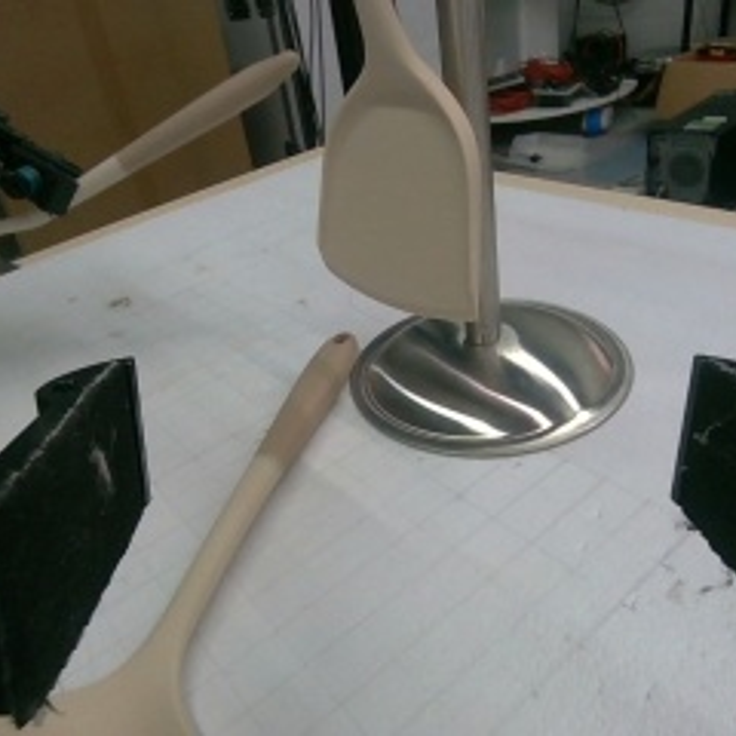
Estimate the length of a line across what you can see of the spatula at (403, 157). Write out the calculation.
True size ≈ 10.3 cm
Edge pixels: (398, 306), (408, 42)
Size in pixels = √((408 - 398)² + (306 - 42)²) = 264 px
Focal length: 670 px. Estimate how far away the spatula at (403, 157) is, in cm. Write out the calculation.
Distance = focal length · true size / size in pixels = 670 · 10.3 / 264 = 26.1 cm
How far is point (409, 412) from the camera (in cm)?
33.7
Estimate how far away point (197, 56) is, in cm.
193.1
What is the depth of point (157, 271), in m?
0.571
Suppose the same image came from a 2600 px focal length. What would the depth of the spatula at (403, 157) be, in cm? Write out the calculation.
Distance = focal length · true size / size in pixels = 2600 · 10.3 / 264 = 101.4 cm
